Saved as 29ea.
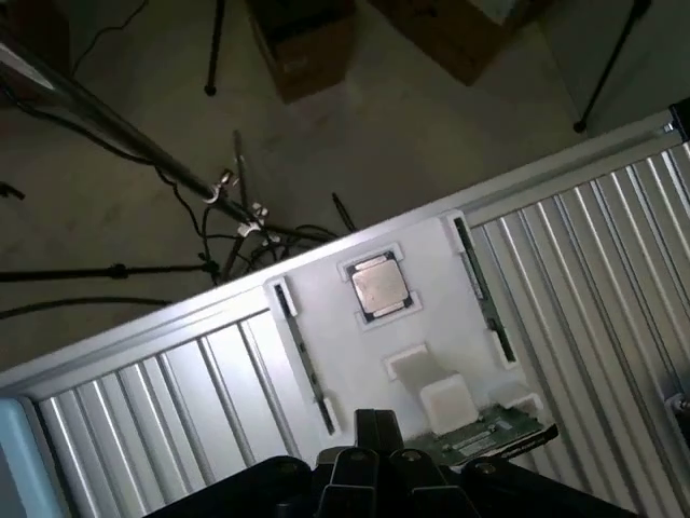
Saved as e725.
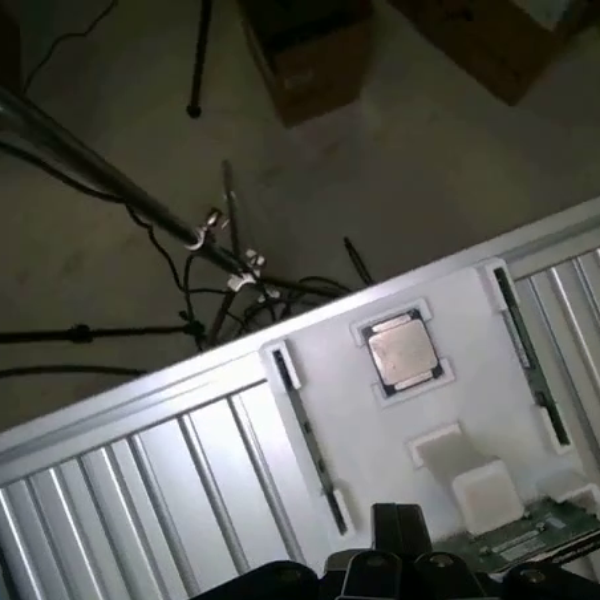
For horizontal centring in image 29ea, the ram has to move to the left.
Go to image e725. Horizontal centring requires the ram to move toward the left.
